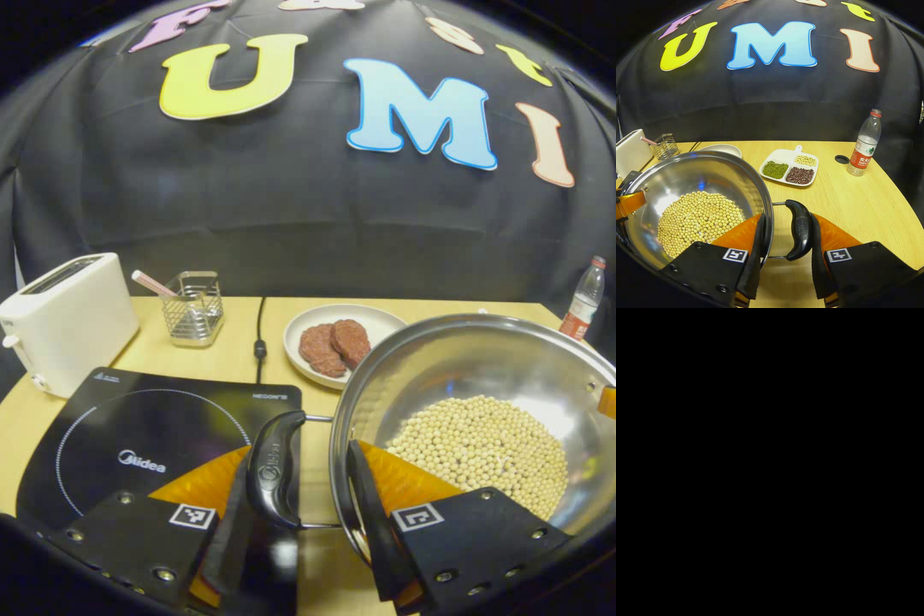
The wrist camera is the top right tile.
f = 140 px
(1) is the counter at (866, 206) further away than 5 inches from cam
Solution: Yes.
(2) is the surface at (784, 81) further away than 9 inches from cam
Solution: Yes.
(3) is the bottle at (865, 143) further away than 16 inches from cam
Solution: No.
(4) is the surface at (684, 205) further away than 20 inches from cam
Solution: No.
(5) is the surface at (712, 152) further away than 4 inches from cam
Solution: Yes.
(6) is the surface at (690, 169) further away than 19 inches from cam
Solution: No.
